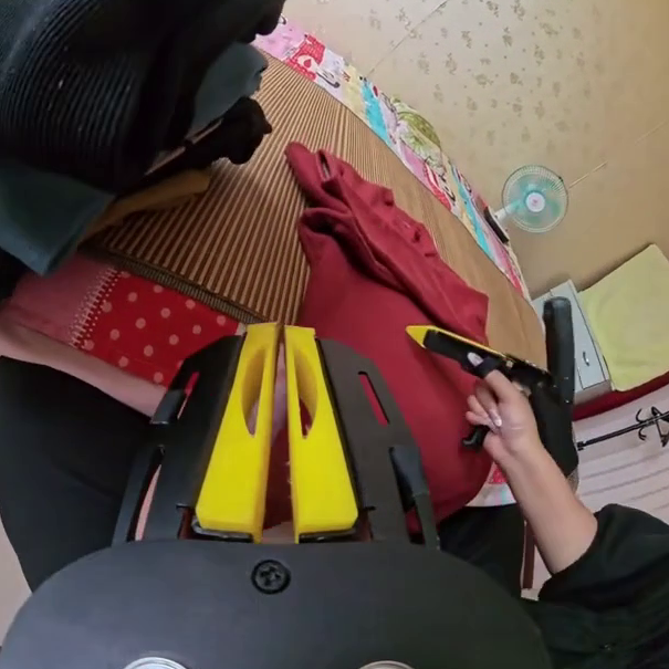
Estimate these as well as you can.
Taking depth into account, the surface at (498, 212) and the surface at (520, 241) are 2.2 ft apart.
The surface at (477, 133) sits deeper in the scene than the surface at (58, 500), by 5.7 ft.
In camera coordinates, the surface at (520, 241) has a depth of 8.6 ft.
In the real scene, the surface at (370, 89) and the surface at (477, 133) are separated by 2.9 ft, point to point.
